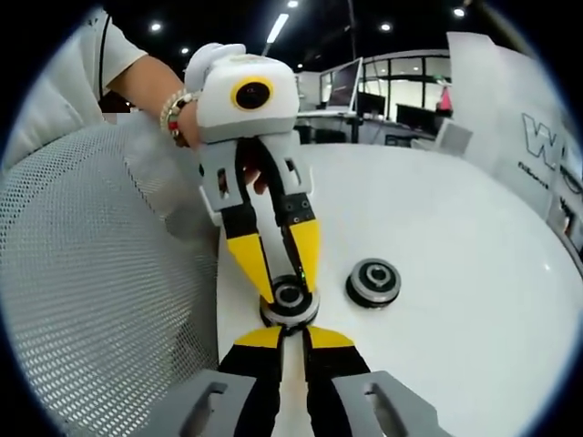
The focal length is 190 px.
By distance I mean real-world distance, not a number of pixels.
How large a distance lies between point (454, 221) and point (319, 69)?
5.674m

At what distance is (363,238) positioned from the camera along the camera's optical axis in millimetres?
203

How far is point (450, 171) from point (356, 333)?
650 millimetres

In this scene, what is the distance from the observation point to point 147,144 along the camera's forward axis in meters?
0.190

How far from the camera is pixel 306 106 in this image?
400.1 cm

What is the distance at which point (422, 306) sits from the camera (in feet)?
0.426

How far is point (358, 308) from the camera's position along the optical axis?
0.448 feet

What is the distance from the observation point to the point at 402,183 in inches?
13.23

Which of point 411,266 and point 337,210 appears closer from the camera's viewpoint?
point 411,266

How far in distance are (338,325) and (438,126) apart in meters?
2.689

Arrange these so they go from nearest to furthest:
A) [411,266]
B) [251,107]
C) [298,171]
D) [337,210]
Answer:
[251,107], [298,171], [411,266], [337,210]

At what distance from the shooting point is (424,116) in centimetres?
202.9

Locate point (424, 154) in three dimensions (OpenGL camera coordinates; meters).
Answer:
(0.539, 0.320, -0.618)

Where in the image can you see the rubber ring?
[269,311]

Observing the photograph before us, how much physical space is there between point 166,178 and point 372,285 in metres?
0.283

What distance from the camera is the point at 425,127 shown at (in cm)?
205.5

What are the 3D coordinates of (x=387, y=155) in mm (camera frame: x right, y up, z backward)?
(295, 241, -522)

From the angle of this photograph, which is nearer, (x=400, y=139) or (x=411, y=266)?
(x=411, y=266)
